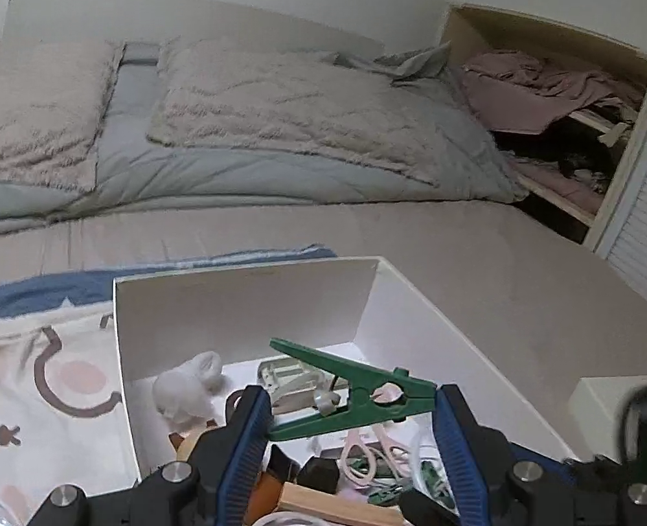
distance camera the spot at pixel (353,505)
(Unit: millimetres) No need to be exact.
261 mm
distance camera the spot at pixel (353,233)
(Unit: millimetres) No need to be exact.
744 mm
distance camera the spot at pixel (433,76)
(Unit: millimetres) No need to be exact.
1241 mm
distance camera the spot at pixel (614,355)
(Unit: millimetres) No need to be exact.
572 mm
distance camera the spot at pixel (538,482)
(Unit: millimetres) No need to be exact.
64 mm
distance camera the spot at pixel (209,400)
(Unit: millimetres) No need to be exact.
325 mm
